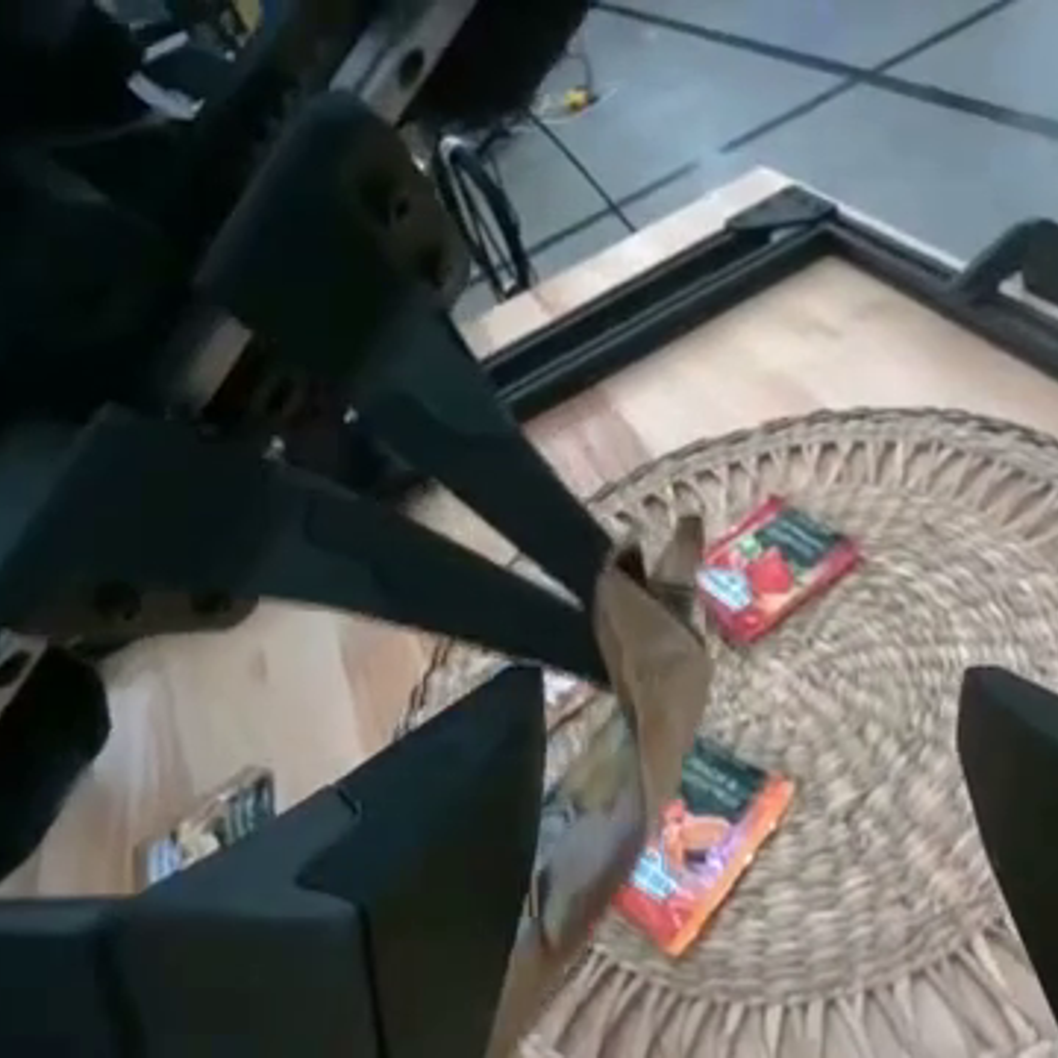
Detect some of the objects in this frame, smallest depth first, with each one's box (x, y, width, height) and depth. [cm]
- red packet: [614, 738, 180, 220]; 36.6 cm
- red packet: [699, 497, 162, 147]; 45.1 cm

